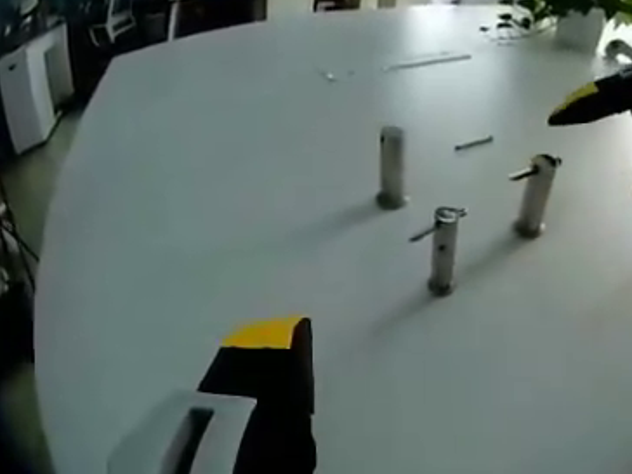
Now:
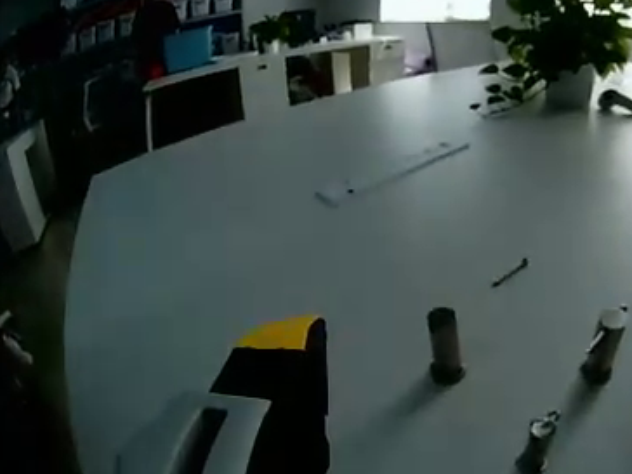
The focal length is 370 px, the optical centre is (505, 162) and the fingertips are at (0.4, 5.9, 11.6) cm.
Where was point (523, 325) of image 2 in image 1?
[471, 180]
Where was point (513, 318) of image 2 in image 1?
[465, 175]
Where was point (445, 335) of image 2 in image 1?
[389, 146]
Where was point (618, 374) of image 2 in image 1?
[548, 234]
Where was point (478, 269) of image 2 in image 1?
[446, 137]
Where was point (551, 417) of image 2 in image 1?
[458, 208]
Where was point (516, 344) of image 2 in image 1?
[460, 192]
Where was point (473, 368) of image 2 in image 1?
[414, 201]
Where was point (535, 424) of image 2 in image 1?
[442, 210]
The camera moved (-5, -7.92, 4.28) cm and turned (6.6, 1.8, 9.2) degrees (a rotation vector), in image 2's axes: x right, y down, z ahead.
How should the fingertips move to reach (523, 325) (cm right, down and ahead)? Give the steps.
In image 1: (471, 180)
Lens distortion: too large to triangulate
Depth by eye: about 29.6 cm
Right of the camera: about 1.6 cm
Down from the camera: about 14.1 cm
From the fingertips = (right, down, depth) - fingertips = (1.6, 14.1, 29.6) - (0.4, 5.9, 11.6) = (1.2, 8.2, 18.0) cm
Between the fingers? no
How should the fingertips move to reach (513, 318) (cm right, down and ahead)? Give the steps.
In image 1: (465, 175)
Lens distortion: too large to triangulate
Depth by eye: about 30.3 cm
Right of the camera: about 0.7 cm
Down from the camera: about 13.7 cm
From the fingertips = (right, down, depth) - fingertips = (0.7, 13.7, 30.3) - (0.4, 5.9, 11.6) = (0.3, 7.8, 18.7) cm
Between the fingers? no
